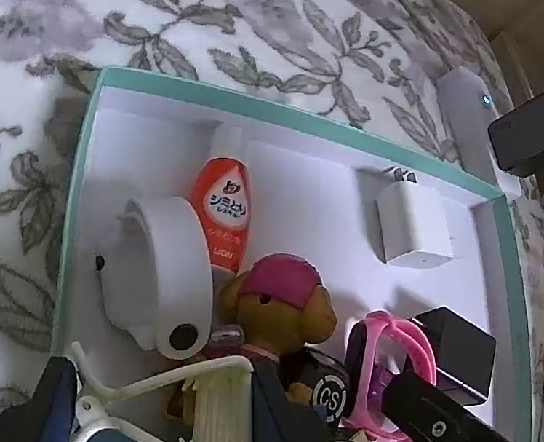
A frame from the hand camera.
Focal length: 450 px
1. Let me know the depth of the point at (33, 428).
67 millimeters
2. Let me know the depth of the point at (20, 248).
155 millimeters
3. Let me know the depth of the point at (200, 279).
140 millimeters
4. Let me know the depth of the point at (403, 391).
147 millimeters
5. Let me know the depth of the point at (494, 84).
460 millimeters
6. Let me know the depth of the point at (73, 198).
146 millimeters
